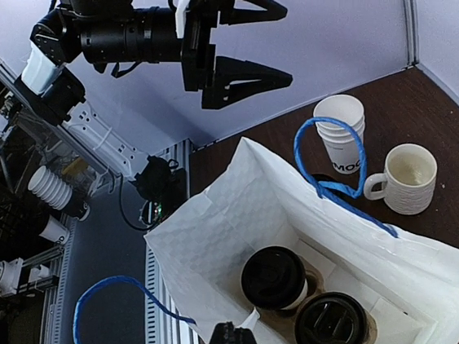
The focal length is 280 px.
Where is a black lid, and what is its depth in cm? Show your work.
Location: (274, 276)
Edge pixels: (241, 277), (305, 277)
Apparent size = 305 - 241 = 64 px
Actual size: about 8.6 cm
Depth = focal length * actual size / apparent size = 280 * 8.6 / 64 = 37.6 cm
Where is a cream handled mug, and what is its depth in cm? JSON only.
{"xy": [412, 170], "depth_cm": 43.9}
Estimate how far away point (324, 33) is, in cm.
58.4
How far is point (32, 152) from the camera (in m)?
3.312
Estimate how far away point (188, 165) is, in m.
0.738
